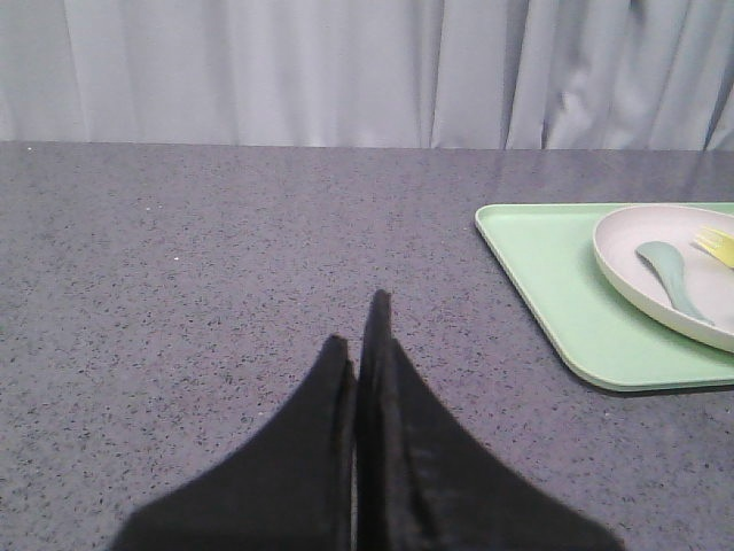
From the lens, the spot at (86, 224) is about 54 centimetres away.
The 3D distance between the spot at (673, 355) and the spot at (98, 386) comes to 40 centimetres.
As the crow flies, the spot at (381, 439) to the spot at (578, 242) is 52 centimetres.
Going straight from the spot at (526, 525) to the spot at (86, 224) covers 56 centimetres.
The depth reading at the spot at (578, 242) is 56 centimetres.
